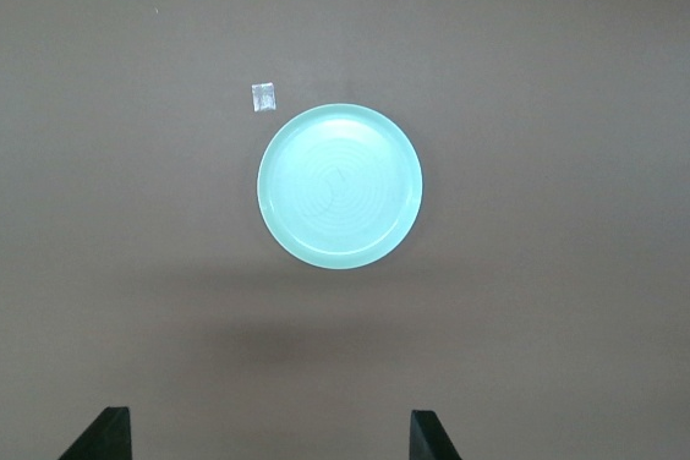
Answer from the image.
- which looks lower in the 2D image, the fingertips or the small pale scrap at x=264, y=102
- In the 2D image, the fingertips appear lower than the small pale scrap at x=264, y=102.
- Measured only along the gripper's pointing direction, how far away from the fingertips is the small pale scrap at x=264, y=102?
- 15.2 in or so.
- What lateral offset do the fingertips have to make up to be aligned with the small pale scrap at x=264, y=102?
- It comes to 1.3 in left.
